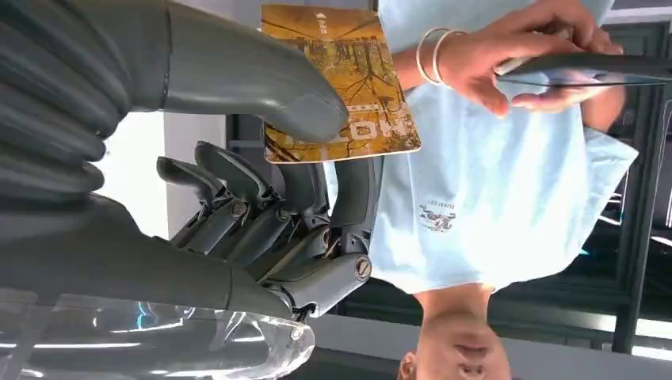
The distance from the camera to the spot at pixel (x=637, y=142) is 3.29 m.
